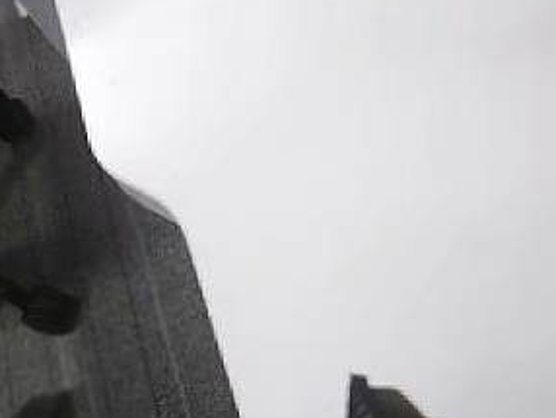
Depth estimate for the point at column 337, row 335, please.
It's about 27.4 cm away.
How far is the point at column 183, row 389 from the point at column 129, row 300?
~17.5 cm
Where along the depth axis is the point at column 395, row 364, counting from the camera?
The depth is 26.2 cm.
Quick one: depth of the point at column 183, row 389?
118.6 cm, roughly.
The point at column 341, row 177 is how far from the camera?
I'd say 30.5 cm.
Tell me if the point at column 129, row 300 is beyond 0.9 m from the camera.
Yep.
